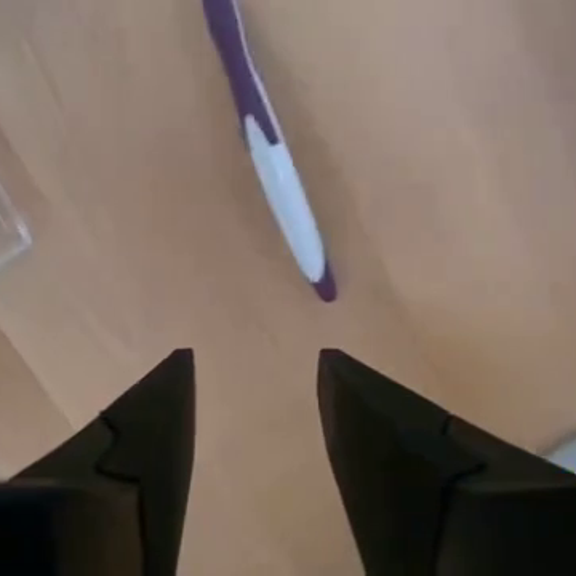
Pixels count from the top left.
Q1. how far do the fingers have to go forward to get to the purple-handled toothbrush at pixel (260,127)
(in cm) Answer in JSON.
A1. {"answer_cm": 8.3}

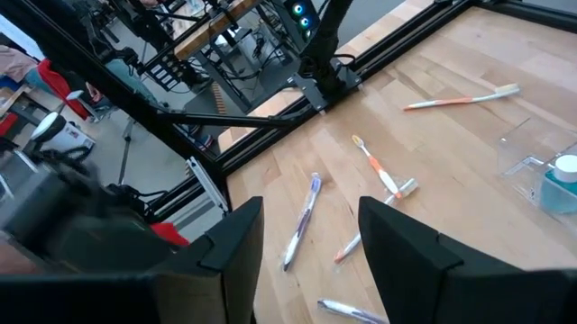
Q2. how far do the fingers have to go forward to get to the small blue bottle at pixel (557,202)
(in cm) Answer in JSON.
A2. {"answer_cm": 21.4}

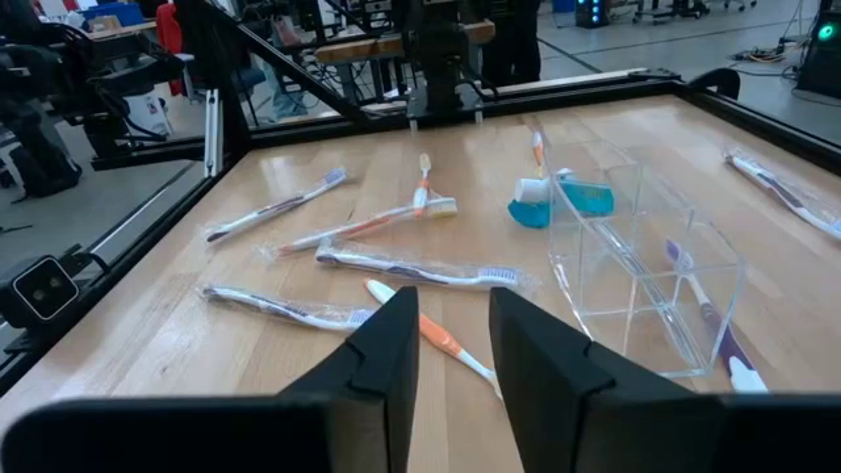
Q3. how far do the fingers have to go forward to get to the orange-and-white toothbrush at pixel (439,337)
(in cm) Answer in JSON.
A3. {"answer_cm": 15.3}

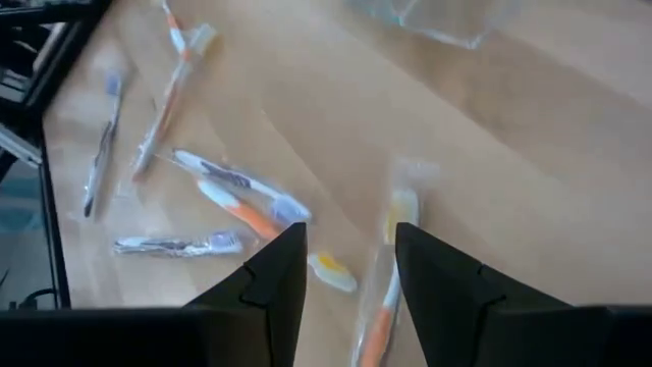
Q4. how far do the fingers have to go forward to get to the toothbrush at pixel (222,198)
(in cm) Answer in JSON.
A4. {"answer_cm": 15.6}

